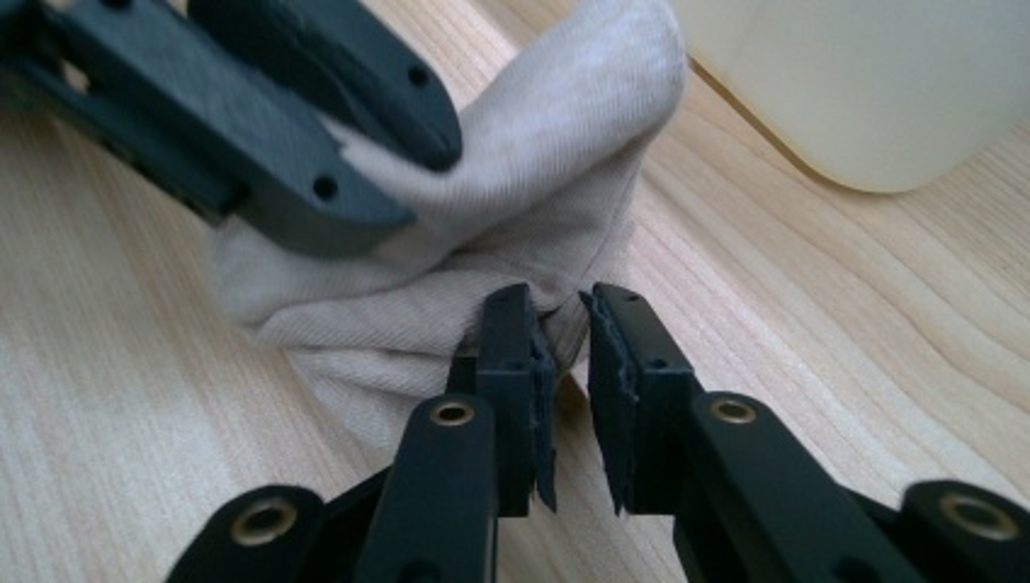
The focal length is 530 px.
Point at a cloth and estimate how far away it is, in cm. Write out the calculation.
Pixel: (370, 317)
Opposite edges: (261, 341), (645, 149)
Size in the image = √((645 − 261)² + (341 − 149)²) = 429 px
True size ≈ 6.7 cm
Distance = focal length × true size ÷ size in the image = 530 × 6.7 ÷ 429 = 8.3 cm
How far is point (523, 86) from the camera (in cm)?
7.4
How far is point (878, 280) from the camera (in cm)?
13.4
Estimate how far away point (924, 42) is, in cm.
10.6
